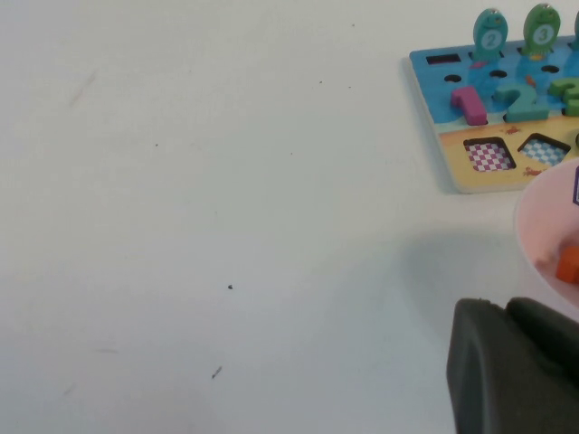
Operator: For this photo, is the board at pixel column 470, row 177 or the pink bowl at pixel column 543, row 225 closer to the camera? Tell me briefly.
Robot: Going with the pink bowl.
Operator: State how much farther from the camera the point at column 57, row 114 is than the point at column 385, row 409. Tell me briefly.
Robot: Estimated 21.9 cm.
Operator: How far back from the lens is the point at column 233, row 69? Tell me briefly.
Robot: About 51.6 cm.
